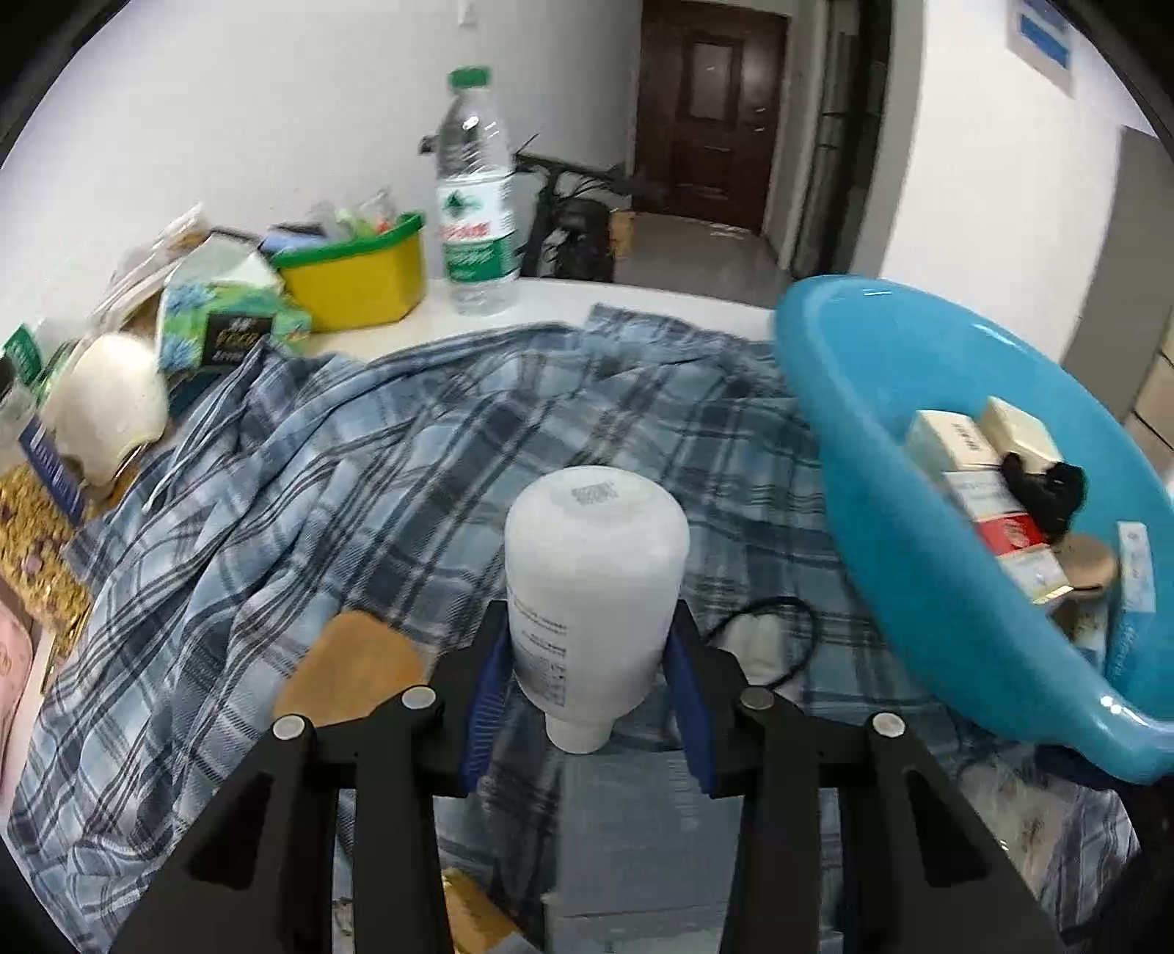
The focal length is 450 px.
Using the basin at (918, 550) as the anchor, say whether the white bottle is right or left of it in the image.
Left

Based on the photo, is the white bottle too wide to grip with fingers that open to 2 cm?
Yes

